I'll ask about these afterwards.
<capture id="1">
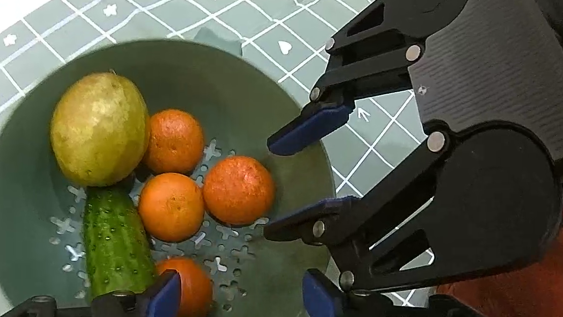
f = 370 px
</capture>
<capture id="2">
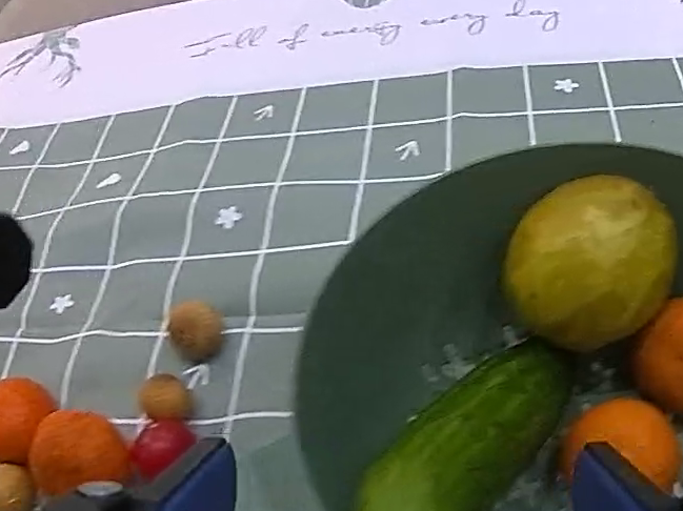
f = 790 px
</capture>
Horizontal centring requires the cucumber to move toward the left.
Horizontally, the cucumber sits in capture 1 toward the left.
